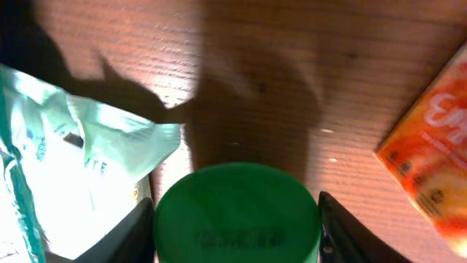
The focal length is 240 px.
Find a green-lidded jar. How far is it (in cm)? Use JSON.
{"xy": [237, 216], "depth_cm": 7.9}
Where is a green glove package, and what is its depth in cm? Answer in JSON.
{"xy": [82, 148], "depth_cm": 9.2}
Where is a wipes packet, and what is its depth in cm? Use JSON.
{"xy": [422, 152], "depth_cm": 9.2}
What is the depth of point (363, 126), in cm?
11.1
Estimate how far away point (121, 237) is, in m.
0.064
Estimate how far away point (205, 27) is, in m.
0.094
